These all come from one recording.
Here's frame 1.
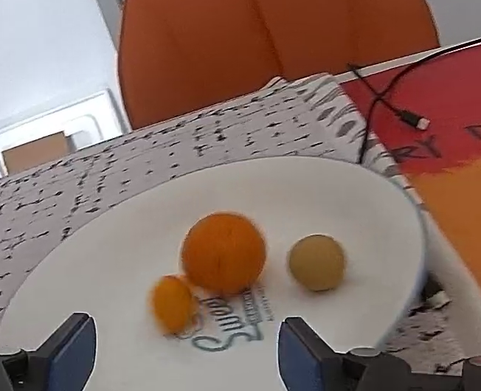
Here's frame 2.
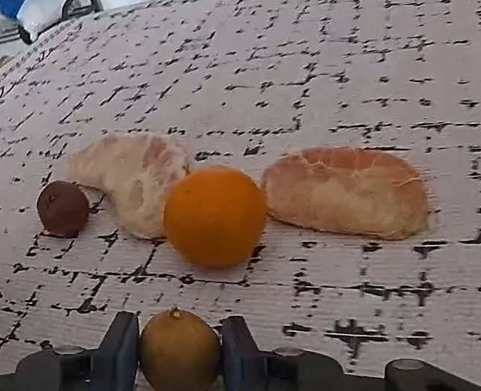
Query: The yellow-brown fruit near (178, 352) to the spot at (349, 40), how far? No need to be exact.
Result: About 0.27m apart.
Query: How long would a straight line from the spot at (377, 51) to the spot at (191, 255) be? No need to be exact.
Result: It's about 0.19m.
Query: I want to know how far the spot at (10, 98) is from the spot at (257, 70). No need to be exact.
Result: ~0.21m
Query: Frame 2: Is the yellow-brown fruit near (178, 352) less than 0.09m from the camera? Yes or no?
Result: No
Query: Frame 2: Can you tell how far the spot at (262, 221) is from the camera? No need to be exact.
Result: 0.20m from the camera.
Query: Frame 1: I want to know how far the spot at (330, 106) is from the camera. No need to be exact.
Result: I'd say 0.45m.
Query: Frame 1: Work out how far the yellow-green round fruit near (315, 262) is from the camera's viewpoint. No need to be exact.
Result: It's 0.25m away.
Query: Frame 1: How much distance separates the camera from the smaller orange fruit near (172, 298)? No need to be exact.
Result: 0.26m.
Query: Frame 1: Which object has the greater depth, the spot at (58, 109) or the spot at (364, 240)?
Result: The spot at (58, 109) is further away.
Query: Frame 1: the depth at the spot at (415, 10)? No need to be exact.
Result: That's 0.75m.
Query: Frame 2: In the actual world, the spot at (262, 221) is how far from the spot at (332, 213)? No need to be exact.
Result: Looks like 0.03m.
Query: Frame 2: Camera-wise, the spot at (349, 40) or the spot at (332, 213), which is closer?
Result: The spot at (332, 213) is in front.
